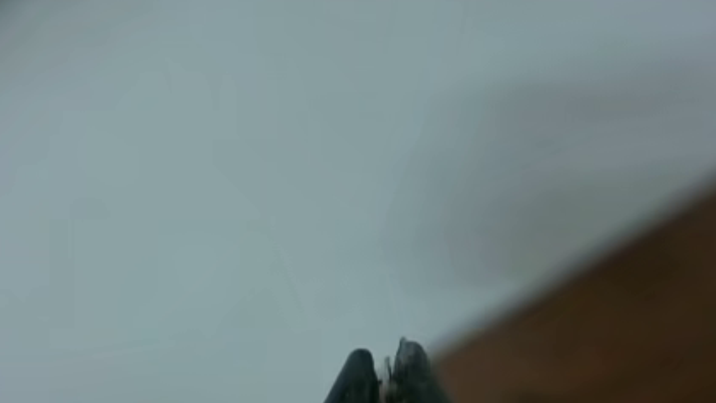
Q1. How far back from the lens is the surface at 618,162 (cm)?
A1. Somewhere near 39.1cm.

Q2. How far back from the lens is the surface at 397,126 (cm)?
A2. Somewhere near 32.2cm.

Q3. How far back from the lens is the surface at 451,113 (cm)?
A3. Somewhere near 32.7cm.

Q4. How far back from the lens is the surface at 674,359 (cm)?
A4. Somewhere near 36.4cm.

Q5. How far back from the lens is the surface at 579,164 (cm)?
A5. Somewhere near 38.2cm.

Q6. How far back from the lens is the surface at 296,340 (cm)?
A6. Somewhere near 41.5cm.

